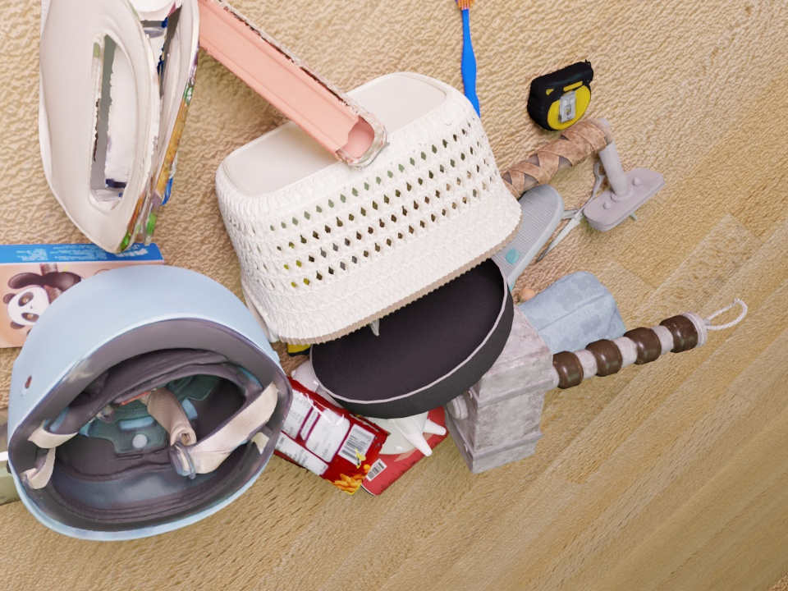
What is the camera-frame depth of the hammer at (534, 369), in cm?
78.9
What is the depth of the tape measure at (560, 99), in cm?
74.2
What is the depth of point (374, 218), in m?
0.56
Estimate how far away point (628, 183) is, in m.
0.79
